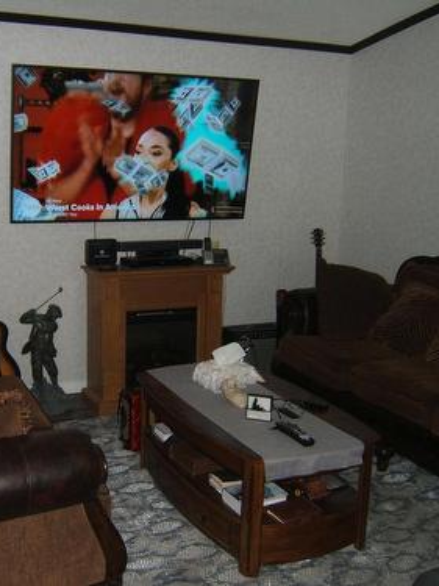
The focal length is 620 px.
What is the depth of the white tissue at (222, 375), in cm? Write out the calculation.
Edges: (191, 376), (264, 381)
True size parallel to the image plane: about 35.3 cm
Size in pixels = sqrt((264 - 191)^2 + (381 - 376)^2) = 73 px
Distance from the camera = focal length * true size / size in pixels = 620 * 35.3 / 73 = 299.8 cm
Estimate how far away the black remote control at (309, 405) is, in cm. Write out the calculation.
Edges: (290, 401), (328, 407)
True size parallel to the image plane: about 17.4 cm
Size in pixels = sqrt((328 - 290)^2 + (407 - 401)^2) = 38 px
Distance from the camera = focal length * true size / size in pixels = 620 * 17.4 / 38 = 283.9 cm
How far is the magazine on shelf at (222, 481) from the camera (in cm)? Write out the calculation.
Edges: (207, 481), (241, 481)
True size parallel to the image plane: about 13.9 cm
Size in pixels = 241 - 207 = 34 px
Distance from the camera = focal length * true size / size in pixels = 620 * 13.9 / 34 = 253.5 cm
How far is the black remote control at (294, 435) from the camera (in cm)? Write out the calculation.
Edges: (276, 421), (314, 444)
True size parallel to the image plane: about 17.6 cm
Size in pixels = sqrt((314 - 276)^2 + (444 - 421)^2) = 44 px
Distance from the camera = focal length * true size / size in pixels = 620 * 17.6 / 44 = 248.0 cm
